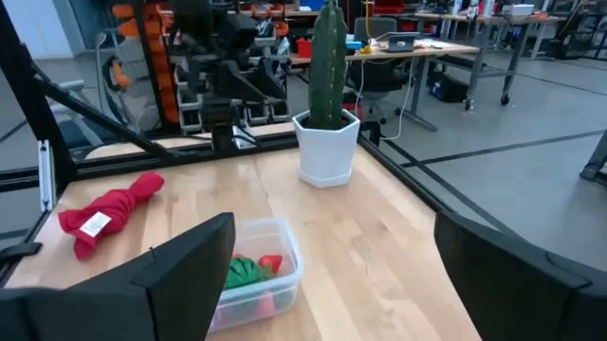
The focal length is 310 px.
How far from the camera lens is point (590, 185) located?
2.236m

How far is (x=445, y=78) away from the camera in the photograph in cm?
389.5

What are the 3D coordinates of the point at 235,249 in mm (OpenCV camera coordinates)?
(-103, 116, 457)

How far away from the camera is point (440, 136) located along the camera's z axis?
3000 millimetres

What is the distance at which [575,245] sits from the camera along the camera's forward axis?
1.720m

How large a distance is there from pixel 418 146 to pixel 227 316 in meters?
2.741

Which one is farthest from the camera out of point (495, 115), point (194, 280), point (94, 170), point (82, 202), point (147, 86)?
point (495, 115)

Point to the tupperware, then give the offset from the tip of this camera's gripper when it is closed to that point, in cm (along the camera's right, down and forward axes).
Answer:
(256, 270), offset (-7.6, 11.5, 30.6)

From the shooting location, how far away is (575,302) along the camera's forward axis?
56 millimetres

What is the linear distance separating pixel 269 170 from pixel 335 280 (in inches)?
14.05

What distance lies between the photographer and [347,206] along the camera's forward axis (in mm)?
616

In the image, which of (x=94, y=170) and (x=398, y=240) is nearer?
(x=398, y=240)

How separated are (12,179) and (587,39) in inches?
271.95

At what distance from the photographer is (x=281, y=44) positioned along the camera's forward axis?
7.430 ft

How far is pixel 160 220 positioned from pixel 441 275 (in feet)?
1.655

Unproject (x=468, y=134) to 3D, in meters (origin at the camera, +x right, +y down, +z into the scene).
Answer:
(1.628, -0.369, 3.032)

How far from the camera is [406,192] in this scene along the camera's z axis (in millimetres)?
657
